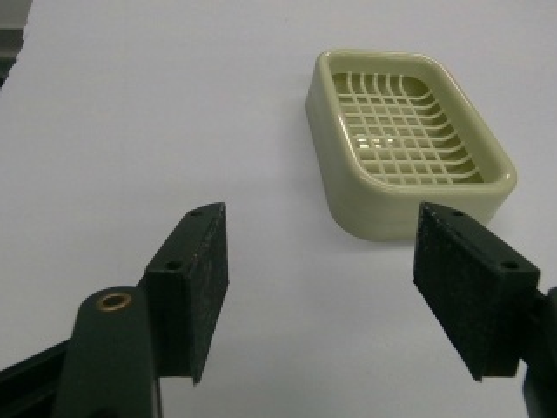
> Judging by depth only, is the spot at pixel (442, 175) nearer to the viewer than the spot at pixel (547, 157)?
Yep
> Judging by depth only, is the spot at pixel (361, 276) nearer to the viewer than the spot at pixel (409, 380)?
Nope
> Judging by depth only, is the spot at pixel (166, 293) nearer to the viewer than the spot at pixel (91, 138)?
Yep
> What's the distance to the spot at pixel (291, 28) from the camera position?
It's roughly 312 mm from the lens.
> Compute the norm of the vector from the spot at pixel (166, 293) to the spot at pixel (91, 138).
Close to 164 mm.
